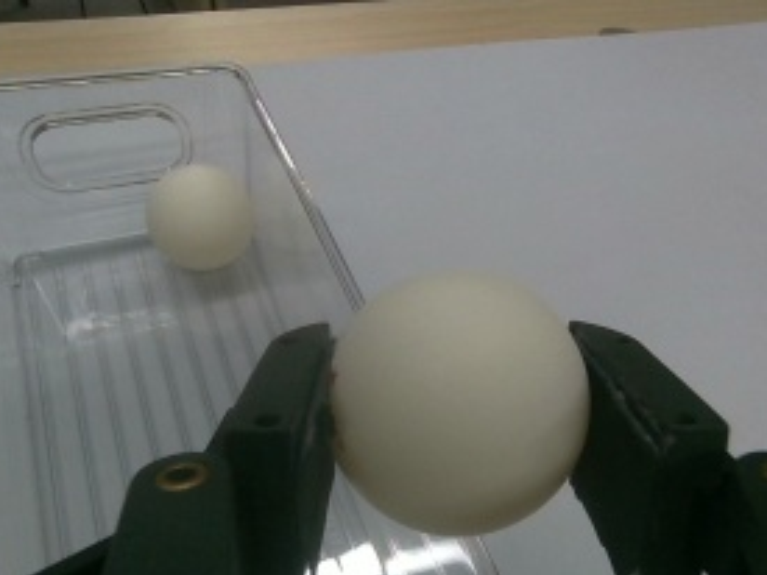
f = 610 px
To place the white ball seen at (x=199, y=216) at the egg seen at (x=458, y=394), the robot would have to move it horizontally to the right in the image.
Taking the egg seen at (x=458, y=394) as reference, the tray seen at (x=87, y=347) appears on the left side in the photo.
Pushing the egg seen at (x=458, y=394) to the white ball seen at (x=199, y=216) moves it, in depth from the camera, farther
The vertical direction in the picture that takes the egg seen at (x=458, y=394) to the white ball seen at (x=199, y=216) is up.
